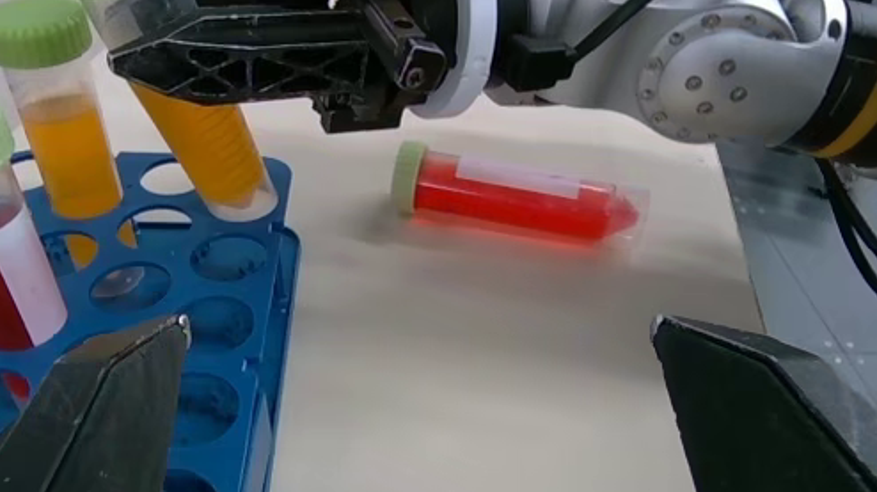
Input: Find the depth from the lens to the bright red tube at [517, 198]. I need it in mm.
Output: The bright red tube at [517, 198] sits about 319 millimetres away.
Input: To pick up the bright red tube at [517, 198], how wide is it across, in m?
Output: Close to 0.029 metres.
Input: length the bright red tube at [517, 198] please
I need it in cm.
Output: My estimate is 11.3 centimetres.
